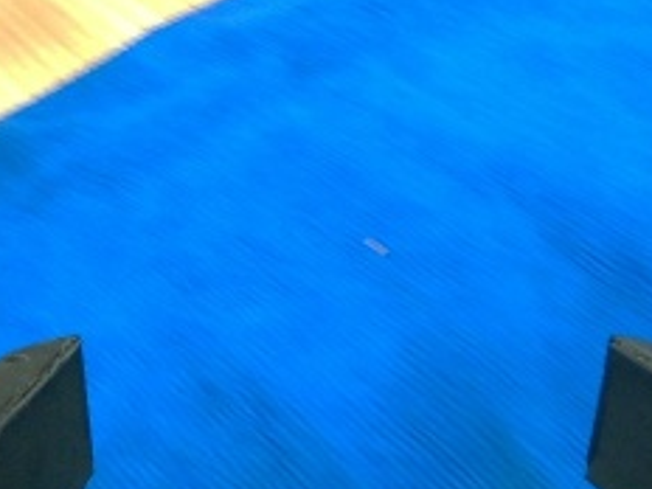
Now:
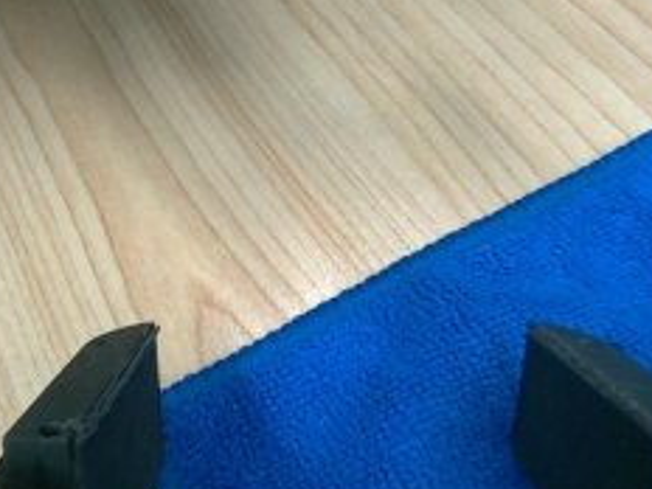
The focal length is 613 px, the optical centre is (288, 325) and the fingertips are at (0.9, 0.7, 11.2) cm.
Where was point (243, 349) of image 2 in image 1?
out of view
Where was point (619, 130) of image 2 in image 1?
[132, 23]
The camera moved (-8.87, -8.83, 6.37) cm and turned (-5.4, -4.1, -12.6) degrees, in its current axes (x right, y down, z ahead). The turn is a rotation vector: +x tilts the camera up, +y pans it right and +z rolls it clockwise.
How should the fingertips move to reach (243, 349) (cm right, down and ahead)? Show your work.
Match in image 1: out of view, so can't triangulate
Depth by eye ≈ 11.8 cm
Right of the camera = (x - centre x) * depth / focal length = (243 - 288) * 11.8 / 613 = -0.9 cm
Down from the camera = (y - centre y) * depth / focal length = (349 - 325) * 11.8 / 613 = 0.5 cm
Offset = (right, down, depth) - fingertips = (-0.9, 0.5, 11.8) - (0.9, 0.7, 11.2) = (-1.8, -0.2, 0.6) cm
Between the fingers? maybe
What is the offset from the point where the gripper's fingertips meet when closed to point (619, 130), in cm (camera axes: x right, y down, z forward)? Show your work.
Match in image 1: (132, 23)
Lens distortion: small
With the camera's turn undone = (132, 23) rotated by (5.4, 4.1, 12.6) degrees = (249, -72)
Shift in x = 249 - 619 = -370 px
Pixels from centre = 249 - 288 = -39 px
Depth = (focal length * move right - pixels from centre * move ahead) / shift = (613 * (-8.87) - (-39) * 6.37) / (-370) = (-5437.31 - (-248.43)) / (-370) = -5188.88 / (-370) = 14.0 cm
Right of the camera = (x - centre x) * depth / focal length = (619 - 288) * 14.0 / 613 = 7.6 cm
Down from the camera = (y - centre y) * depth / focal length = (130 - 325) * 14.0 / 613 = -4.5 cm
Offset = (right, down, depth) - fingertips = (7.6, -4.5, 14.0) - (0.9, 0.7, 11.2) = (6.7, -5.2, 2.8) cm
Between the fingers? no
